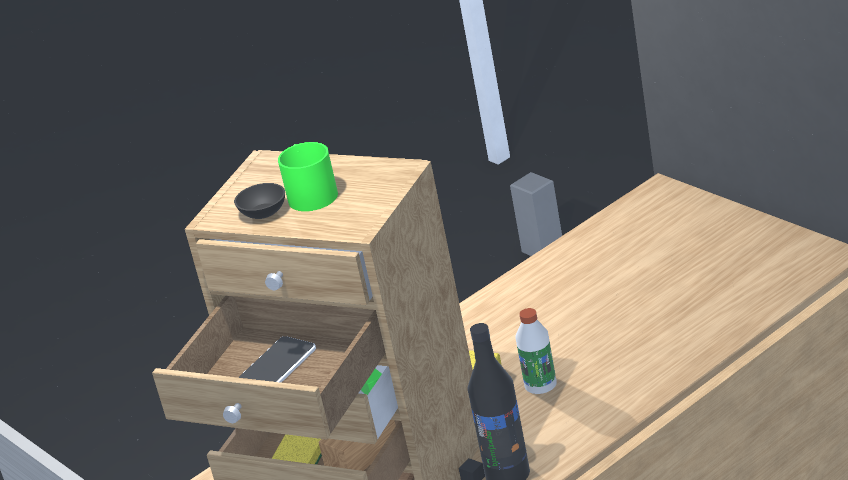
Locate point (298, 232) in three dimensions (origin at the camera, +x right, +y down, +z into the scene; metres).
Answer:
(-0.192, -0.011, 3.015)

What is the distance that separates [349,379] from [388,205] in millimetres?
277

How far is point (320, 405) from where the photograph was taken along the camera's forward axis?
113.78 inches

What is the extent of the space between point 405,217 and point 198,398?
0.424 meters

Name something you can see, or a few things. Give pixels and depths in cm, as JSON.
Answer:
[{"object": "block", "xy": [471, 470], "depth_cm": 329.6}, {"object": "bottle", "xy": [535, 354], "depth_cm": 344.6}]

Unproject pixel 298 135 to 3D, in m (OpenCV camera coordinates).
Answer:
(-0.396, -0.330, 6.219)

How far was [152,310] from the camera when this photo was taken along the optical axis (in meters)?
5.496

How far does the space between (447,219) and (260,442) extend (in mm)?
2397

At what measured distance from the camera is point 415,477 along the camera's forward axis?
319.2 centimetres

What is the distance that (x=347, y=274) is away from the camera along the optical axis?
2986mm

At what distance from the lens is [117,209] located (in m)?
6.021

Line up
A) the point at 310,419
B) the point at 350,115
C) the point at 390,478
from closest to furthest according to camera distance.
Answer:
1. the point at 310,419
2. the point at 390,478
3. the point at 350,115

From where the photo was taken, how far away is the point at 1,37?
23.886ft

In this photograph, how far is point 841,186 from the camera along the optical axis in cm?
365.5

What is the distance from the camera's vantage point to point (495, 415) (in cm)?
320.7

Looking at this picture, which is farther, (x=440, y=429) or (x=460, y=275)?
(x=460, y=275)

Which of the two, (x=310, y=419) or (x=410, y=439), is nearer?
(x=310, y=419)

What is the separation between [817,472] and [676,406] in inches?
16.66
